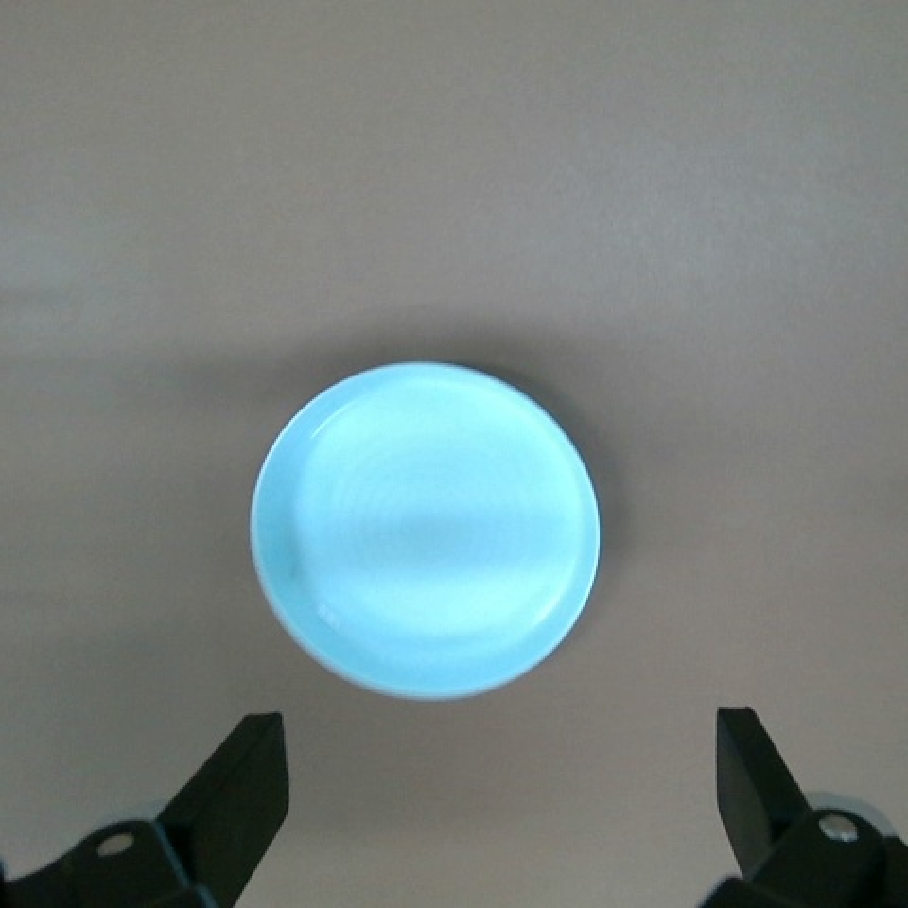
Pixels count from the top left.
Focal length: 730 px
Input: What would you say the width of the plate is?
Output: 186 mm.
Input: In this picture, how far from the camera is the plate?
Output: 404 mm.
